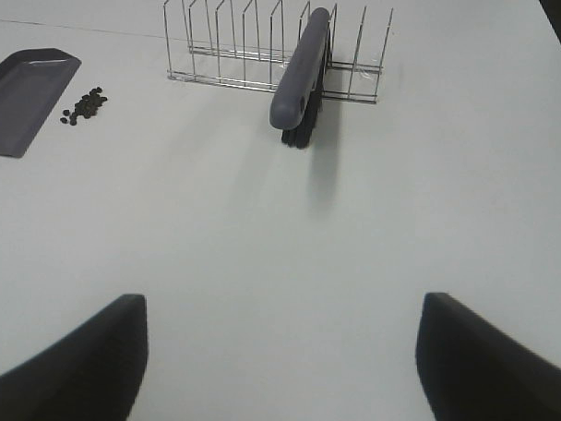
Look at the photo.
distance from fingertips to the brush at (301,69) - 0.379m.
